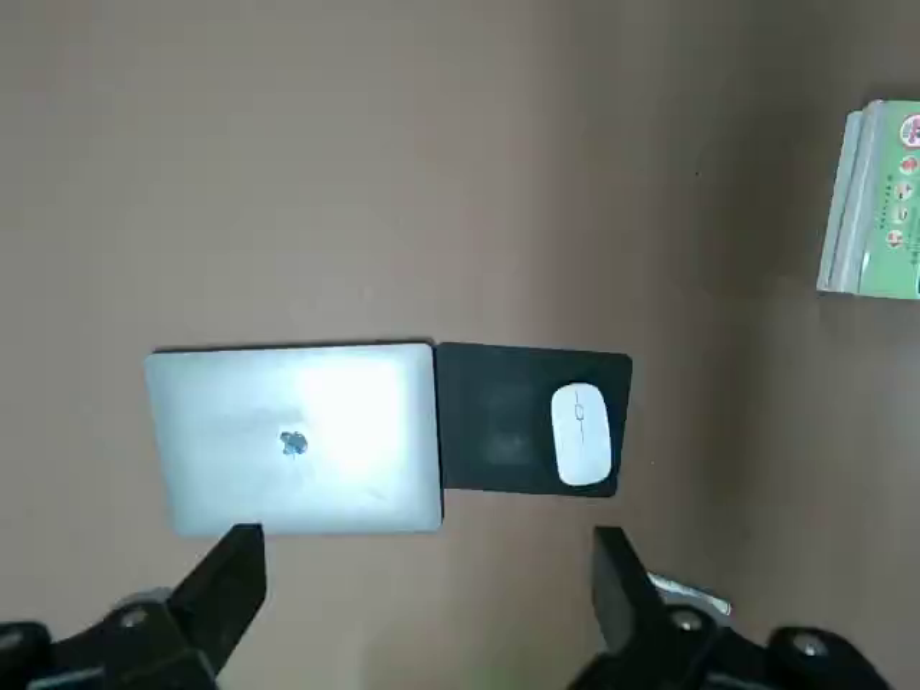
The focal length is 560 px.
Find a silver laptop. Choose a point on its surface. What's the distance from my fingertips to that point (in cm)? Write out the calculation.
Where the fingertips would meet: at (433, 533), depth ≈ 15.6 cm
Silver laptop: at (305, 439), depth ≈ 59.7 cm
Ahead = object depth - fingertip depth = 59.7 - 15.6 = 44.1 cm
Right of the fingertips ≈ -16.0 cm
Down from the fingertips ≈ 4.2 cm
Straight-line distance = √(ahead² + right² + down²) = √(44.1² + (-16.0)² + 4.2²) = 47.1 cm
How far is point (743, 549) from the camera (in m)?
0.629
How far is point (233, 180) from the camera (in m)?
0.555
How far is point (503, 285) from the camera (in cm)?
57.3
